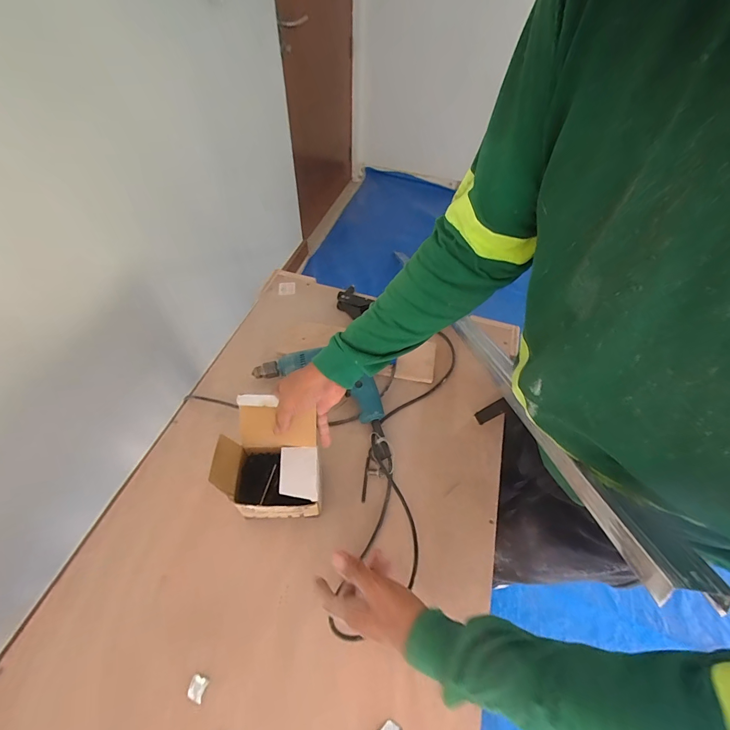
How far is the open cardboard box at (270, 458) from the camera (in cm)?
54.5
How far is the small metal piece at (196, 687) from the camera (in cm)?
45.2
